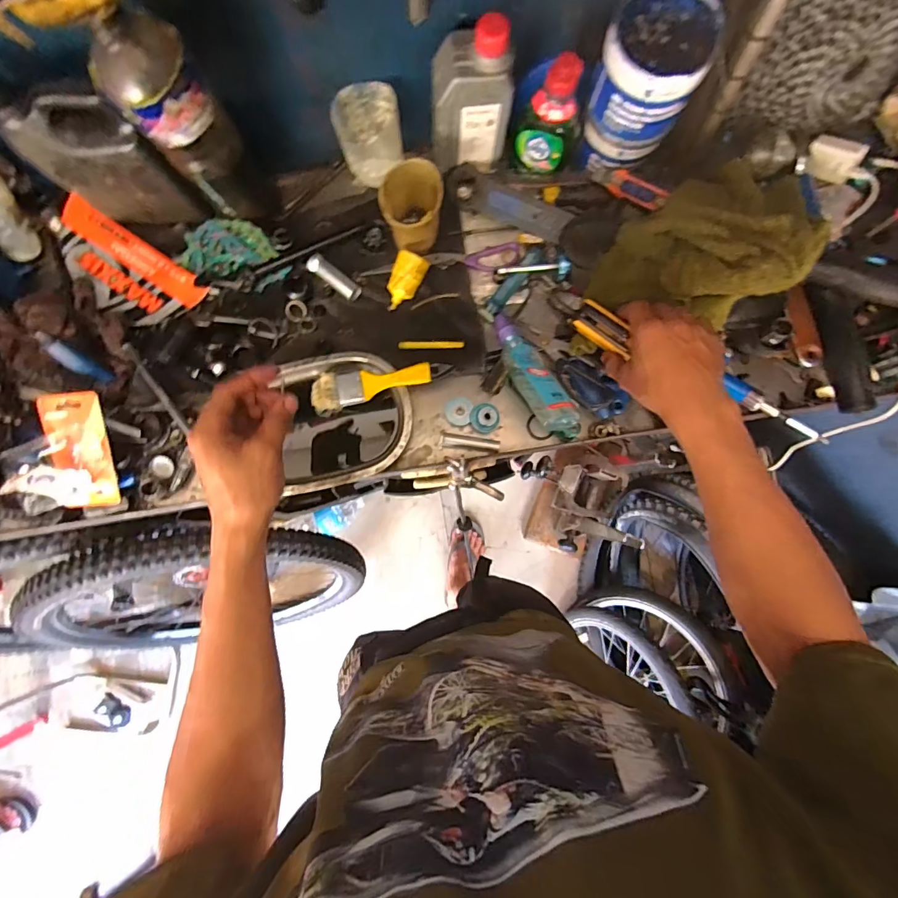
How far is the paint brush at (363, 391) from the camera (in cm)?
53.4
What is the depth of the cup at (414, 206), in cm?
52.7
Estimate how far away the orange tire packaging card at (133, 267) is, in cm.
54.7
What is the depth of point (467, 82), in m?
0.467
